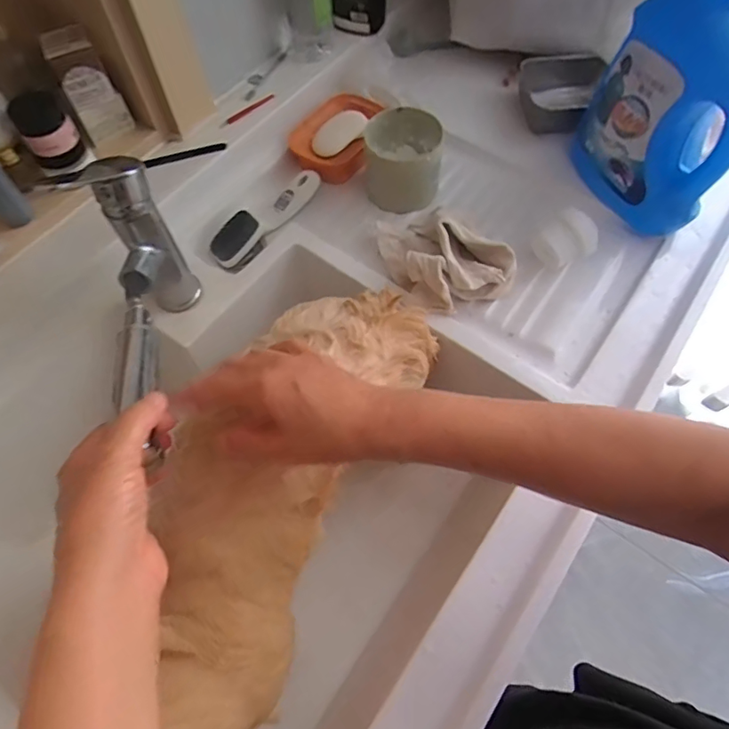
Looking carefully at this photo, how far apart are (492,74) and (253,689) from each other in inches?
31.48

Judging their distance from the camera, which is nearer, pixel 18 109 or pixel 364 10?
pixel 18 109

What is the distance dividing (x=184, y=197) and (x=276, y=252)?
129mm

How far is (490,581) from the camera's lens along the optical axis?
450 mm

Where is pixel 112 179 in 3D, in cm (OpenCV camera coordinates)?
(-20.9, -15.3, 42.4)

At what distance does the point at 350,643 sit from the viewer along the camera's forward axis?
67.5 centimetres

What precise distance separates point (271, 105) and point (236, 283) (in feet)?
0.793

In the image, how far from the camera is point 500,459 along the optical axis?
12.53 inches

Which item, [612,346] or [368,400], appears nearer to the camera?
[368,400]

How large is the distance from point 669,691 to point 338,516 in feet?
3.719

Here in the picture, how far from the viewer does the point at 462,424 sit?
1.055ft

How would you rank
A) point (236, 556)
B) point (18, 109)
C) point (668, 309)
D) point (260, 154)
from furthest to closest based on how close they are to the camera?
point (260, 154) > point (668, 309) > point (18, 109) > point (236, 556)

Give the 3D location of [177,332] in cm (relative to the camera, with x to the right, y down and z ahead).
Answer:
(-21.7, -3.7, 59.4)

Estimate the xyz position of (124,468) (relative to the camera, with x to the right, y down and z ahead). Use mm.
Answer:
(-132, 57, 281)

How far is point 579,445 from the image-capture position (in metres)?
0.301

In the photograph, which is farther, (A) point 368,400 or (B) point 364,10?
(B) point 364,10

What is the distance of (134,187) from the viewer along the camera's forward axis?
17.41 inches

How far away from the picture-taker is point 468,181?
2.237ft

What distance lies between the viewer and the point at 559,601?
135.6 centimetres

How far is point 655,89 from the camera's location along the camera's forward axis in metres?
0.516

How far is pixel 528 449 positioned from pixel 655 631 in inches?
49.12

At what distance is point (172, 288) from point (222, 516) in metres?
0.279

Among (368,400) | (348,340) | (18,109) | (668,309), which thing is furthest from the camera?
(668,309)
